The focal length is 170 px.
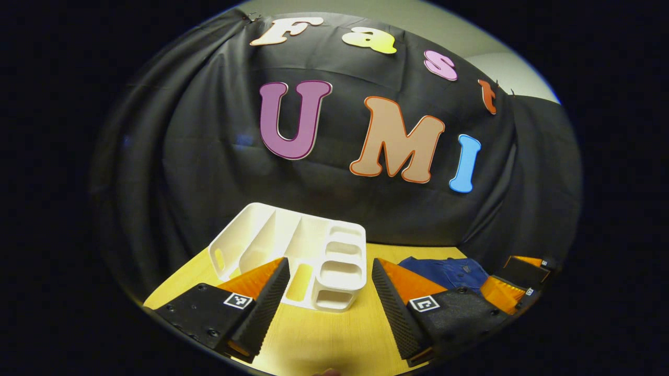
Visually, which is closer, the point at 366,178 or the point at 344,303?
the point at 344,303

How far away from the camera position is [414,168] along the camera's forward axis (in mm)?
537

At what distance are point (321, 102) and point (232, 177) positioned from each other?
42.4cm

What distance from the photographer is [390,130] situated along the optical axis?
48.5 centimetres

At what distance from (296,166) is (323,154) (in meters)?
0.100

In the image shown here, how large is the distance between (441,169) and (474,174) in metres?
0.207

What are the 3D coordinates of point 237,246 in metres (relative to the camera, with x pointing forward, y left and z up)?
(0.353, 0.245, -0.157)

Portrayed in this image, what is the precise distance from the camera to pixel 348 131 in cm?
48.8

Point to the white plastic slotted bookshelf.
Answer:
(292, 251)

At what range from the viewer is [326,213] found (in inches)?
23.18

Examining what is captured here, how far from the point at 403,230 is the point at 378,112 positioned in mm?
513

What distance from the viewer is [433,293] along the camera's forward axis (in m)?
0.071

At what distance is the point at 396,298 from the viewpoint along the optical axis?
0.074m

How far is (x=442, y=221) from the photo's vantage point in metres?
0.610

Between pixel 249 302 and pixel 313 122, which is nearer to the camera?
pixel 249 302

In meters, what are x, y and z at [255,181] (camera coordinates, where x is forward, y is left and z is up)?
(0.535, 0.271, 0.039)

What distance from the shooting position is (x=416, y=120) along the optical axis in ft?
1.553

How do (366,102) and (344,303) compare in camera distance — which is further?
(366,102)
